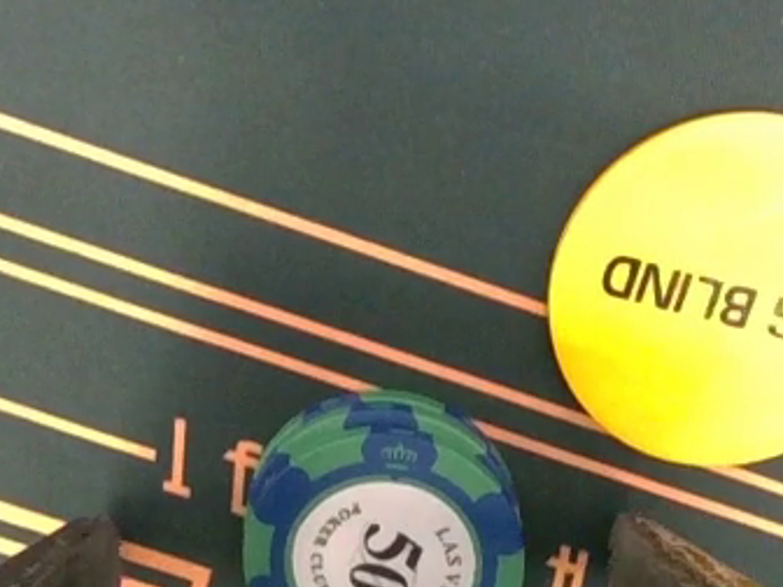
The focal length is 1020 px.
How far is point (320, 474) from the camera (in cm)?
13.9
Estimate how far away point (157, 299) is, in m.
0.14
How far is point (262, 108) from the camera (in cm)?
13.1
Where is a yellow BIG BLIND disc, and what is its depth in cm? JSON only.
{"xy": [732, 264], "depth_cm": 13.2}
